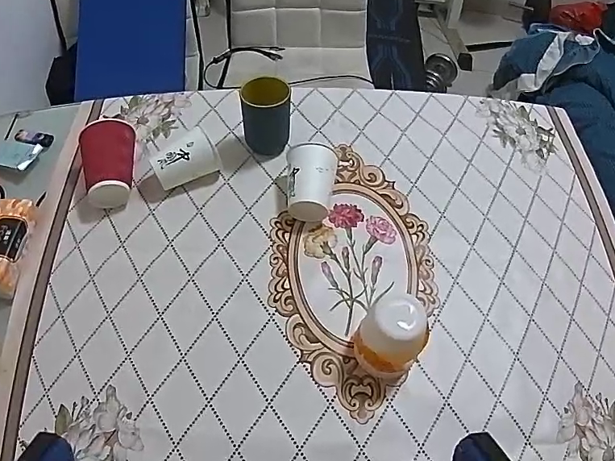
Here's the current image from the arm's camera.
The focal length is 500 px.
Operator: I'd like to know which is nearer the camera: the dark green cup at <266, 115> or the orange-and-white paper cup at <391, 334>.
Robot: Of the two, the dark green cup at <266, 115> and the orange-and-white paper cup at <391, 334>, the one nearest the camera is the orange-and-white paper cup.
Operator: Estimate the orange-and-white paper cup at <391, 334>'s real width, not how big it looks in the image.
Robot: The width across the orange-and-white paper cup at <391, 334> works out to 70 mm.
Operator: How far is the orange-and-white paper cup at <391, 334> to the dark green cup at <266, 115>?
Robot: A string stretched from the orange-and-white paper cup at <391, 334> to the dark green cup at <266, 115> would measure 352 mm.
